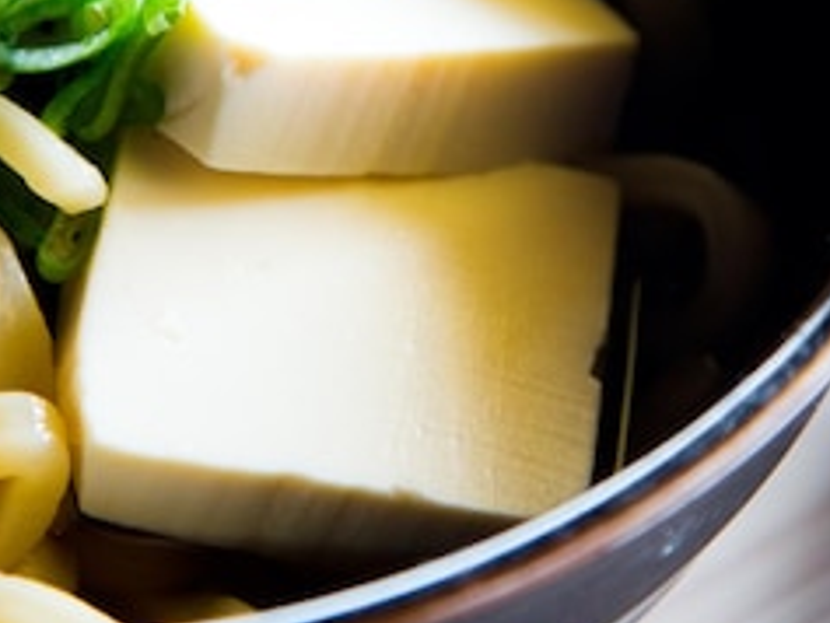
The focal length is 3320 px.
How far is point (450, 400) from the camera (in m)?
0.257
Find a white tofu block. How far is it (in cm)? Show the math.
Position in the image: (334, 351)
Opposite edges: (61, 372), (600, 337)
Size in pixels = sqrt((600 - 61)**2 + (372 - 337)**2) = 540 px
Real size ~ 4.2 cm
Depth = focal length * real size / size in pixels = 3320 * 4.2 / 540 = 25.8 cm
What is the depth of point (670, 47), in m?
0.305
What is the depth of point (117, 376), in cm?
25.3
